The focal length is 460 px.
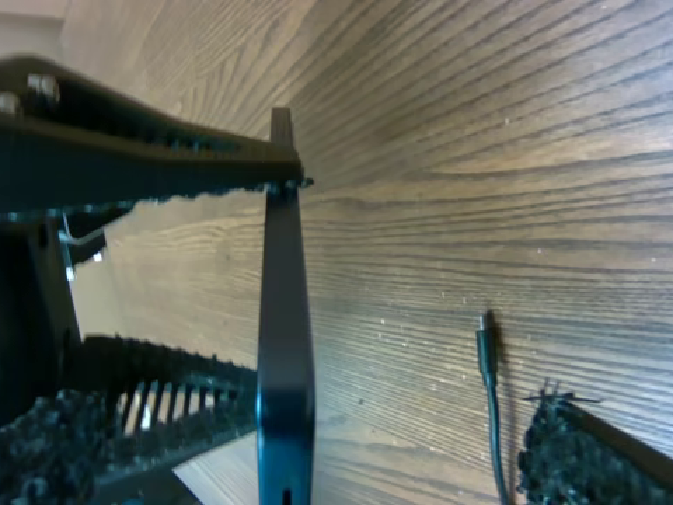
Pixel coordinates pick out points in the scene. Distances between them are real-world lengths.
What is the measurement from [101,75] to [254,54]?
418 millimetres

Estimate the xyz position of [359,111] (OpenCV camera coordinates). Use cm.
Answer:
(1.3, -8.1, 26.2)

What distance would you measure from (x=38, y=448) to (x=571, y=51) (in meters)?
0.20

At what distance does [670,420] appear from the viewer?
0.17m

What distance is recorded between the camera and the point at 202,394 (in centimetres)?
15.4

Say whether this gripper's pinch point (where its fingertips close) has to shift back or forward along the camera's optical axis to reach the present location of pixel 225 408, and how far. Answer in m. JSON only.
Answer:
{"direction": "forward", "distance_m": 0.044}

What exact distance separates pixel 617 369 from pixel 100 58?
0.70 m

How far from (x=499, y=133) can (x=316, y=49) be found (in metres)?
0.14

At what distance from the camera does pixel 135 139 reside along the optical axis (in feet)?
0.34

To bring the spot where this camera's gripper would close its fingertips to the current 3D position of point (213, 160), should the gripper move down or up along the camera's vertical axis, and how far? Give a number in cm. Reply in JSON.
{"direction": "up", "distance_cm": 5.3}

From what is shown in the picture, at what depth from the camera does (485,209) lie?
0.705 feet

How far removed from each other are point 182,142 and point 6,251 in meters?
0.06

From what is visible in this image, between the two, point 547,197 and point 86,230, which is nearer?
point 86,230

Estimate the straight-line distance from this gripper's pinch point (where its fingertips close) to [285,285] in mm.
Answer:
36

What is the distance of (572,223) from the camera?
0.19 metres

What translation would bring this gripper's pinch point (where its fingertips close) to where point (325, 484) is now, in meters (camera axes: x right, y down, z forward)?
(-0.006, 0.162, 0.290)

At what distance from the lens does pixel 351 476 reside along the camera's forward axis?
35.1 centimetres

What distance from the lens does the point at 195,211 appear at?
0.47 meters

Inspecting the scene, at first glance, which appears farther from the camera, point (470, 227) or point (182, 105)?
point (182, 105)

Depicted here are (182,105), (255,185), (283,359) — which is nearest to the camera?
(283,359)

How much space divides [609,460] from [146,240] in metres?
0.64

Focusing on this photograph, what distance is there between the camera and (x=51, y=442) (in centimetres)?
7.4

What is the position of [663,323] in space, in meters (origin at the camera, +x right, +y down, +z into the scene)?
(0.119, 0.026, 0.169)

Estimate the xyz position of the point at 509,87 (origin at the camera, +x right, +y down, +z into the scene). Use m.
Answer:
(0.073, -0.069, 0.193)

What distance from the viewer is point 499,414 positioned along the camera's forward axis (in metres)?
0.23

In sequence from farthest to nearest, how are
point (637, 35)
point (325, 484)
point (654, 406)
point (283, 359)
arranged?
point (325, 484) > point (654, 406) > point (637, 35) > point (283, 359)

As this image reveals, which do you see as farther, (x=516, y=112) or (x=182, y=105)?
(x=182, y=105)
